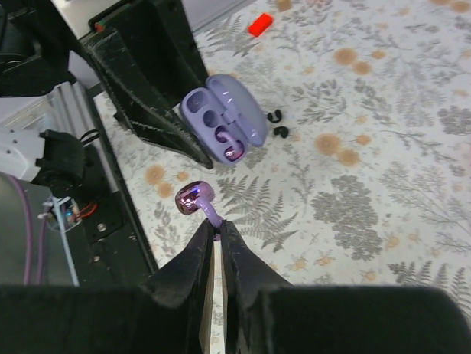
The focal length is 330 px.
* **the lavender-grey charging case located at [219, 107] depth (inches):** 9.5
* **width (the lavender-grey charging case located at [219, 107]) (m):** 0.049
